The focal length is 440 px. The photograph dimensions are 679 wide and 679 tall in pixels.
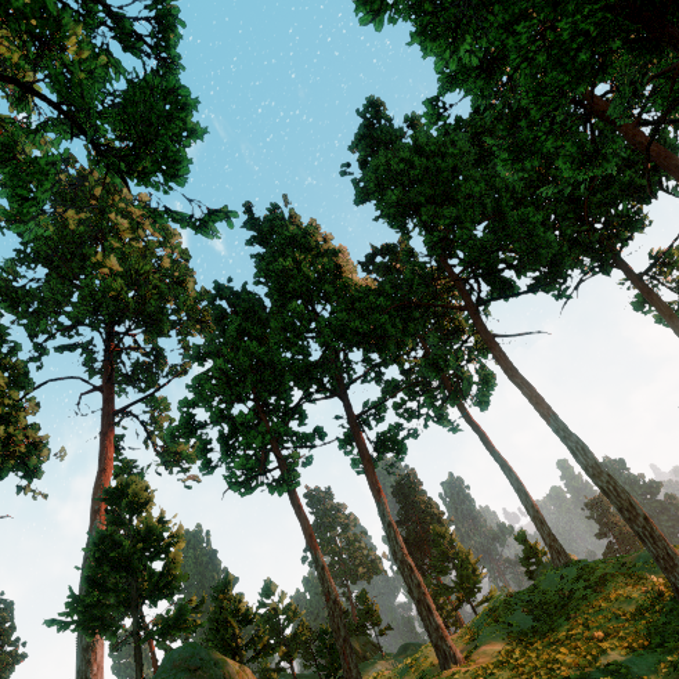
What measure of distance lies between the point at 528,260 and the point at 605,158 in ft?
34.6

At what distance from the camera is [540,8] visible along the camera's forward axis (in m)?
11.2

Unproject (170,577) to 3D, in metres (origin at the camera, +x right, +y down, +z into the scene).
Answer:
(-9.81, 13.89, 24.57)

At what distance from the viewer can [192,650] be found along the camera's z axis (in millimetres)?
20967

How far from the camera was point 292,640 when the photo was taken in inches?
1652

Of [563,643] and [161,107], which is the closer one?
[161,107]

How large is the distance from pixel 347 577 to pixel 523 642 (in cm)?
6228

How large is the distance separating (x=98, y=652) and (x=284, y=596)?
70.3 ft

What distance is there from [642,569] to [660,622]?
6339 millimetres

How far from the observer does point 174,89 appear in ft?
29.3

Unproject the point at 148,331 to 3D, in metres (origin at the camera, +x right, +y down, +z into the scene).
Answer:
(-17.53, -0.56, 40.94)

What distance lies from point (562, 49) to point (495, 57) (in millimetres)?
4309

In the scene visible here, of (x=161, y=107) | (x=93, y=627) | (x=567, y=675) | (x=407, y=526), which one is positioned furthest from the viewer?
(x=407, y=526)

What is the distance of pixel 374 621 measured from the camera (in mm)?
40475

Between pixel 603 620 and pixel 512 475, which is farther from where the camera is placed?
pixel 512 475

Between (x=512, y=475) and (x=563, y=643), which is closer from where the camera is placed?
(x=563, y=643)

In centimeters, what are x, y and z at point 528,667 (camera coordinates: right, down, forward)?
(587, 1017, 1279)

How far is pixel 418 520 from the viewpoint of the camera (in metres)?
61.0

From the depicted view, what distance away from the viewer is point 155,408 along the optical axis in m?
42.6

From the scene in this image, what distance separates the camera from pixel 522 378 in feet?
64.3

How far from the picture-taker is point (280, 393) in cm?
2342

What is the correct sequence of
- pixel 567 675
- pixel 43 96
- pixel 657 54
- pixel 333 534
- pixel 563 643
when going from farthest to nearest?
pixel 333 534, pixel 563 643, pixel 657 54, pixel 567 675, pixel 43 96

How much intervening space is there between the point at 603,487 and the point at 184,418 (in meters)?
18.6
